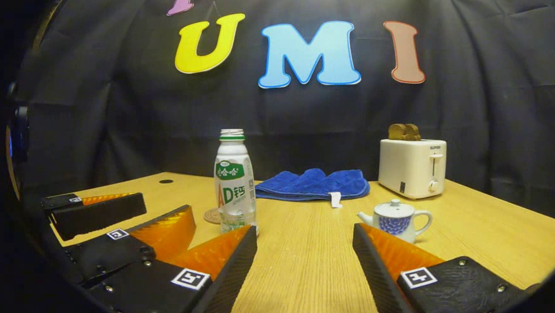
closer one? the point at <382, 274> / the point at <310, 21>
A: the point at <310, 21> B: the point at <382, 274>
B

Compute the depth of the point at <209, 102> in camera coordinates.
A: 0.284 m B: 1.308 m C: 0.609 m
C

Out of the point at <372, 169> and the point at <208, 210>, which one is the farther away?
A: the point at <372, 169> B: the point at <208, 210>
A

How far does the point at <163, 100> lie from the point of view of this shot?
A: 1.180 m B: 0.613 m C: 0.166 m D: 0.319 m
B

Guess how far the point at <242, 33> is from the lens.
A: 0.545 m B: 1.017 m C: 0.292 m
A

